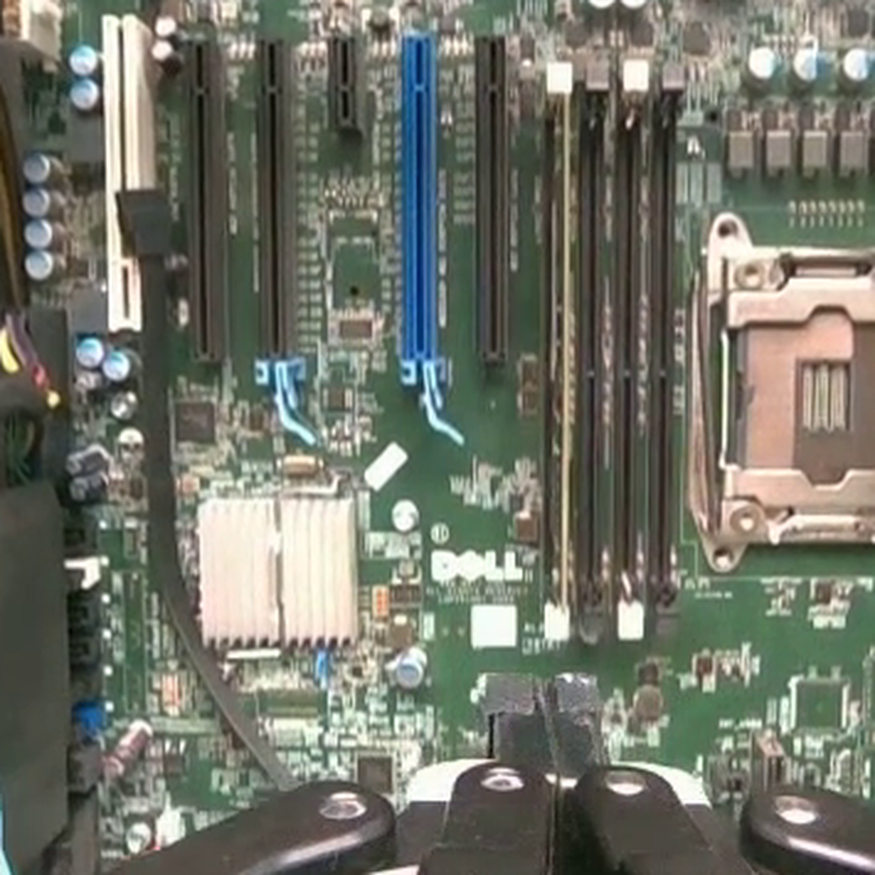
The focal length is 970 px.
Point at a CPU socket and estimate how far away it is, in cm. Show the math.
Location: (824, 351)
Edge pixels: (822, 250), (822, 543)
Span in pixels = 543 - 250 = 293 px
Physical span ≈ 8.4 cm
Distance = focal length * physical span / span in pixels = 970 * 8.4 / 293 = 27.8 cm
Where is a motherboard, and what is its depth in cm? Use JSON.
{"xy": [592, 358], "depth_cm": 27.9}
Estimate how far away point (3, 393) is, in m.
0.23
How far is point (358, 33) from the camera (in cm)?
27.7
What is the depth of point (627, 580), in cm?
28.0
